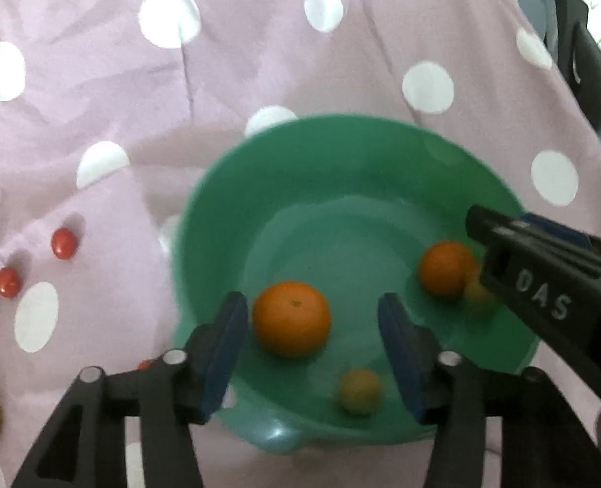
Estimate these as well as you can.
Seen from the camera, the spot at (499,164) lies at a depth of 0.283 meters.
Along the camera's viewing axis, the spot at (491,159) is 0.287 meters out.
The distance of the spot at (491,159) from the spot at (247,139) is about 0.275 meters.
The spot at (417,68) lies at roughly 0.305 meters from the camera.
